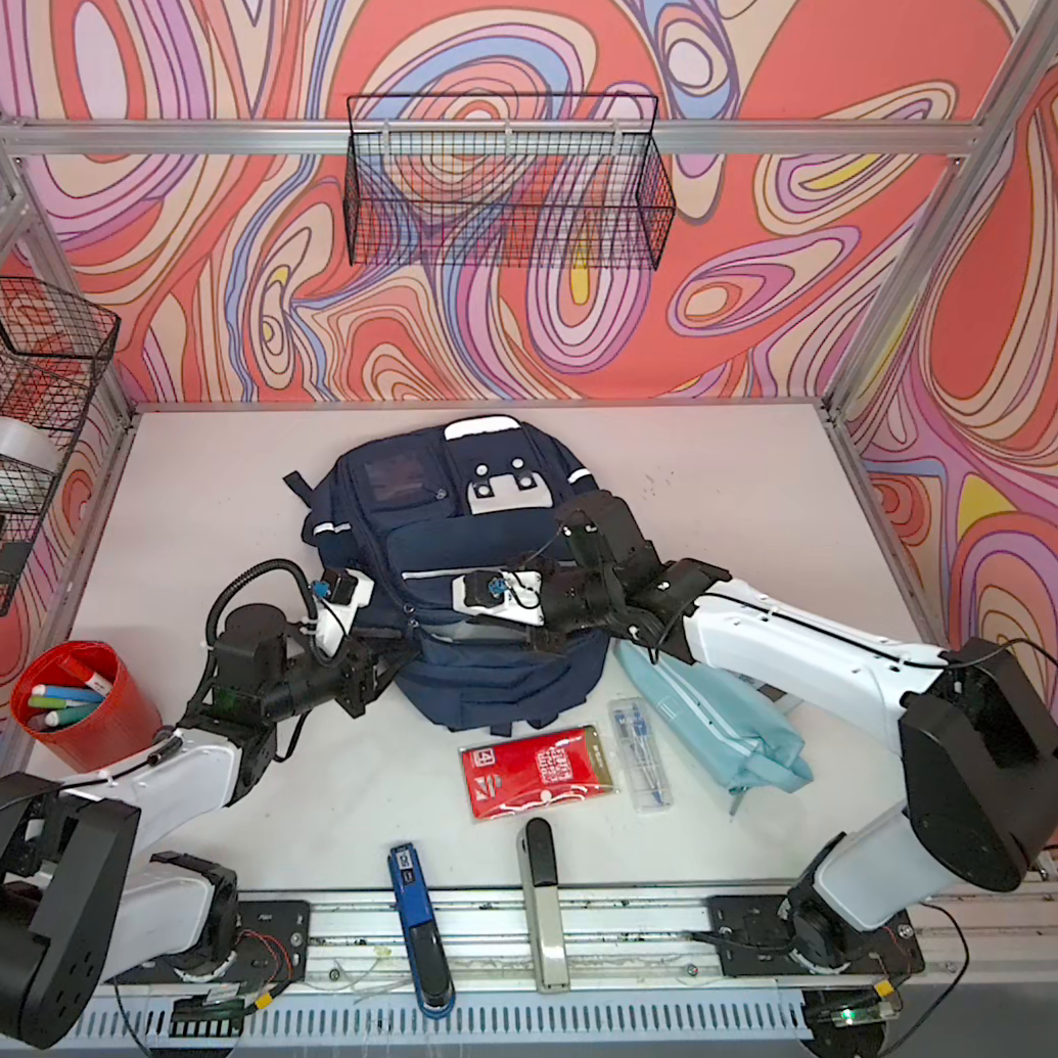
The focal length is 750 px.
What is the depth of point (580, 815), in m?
0.831
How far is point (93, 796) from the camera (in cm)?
47.2
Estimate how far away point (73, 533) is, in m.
1.119
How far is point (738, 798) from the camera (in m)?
0.836
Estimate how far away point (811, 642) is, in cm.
53.7
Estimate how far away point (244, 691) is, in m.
0.683
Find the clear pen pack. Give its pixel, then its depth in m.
(633, 726), 0.885 m
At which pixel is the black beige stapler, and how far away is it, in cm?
(543, 865), 74.8 cm
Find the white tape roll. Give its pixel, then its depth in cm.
(38, 443), 75.8 cm
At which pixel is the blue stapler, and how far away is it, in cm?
(424, 938), 72.7 cm
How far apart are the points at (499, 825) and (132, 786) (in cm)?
44.9
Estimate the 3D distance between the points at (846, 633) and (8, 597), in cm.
69.7
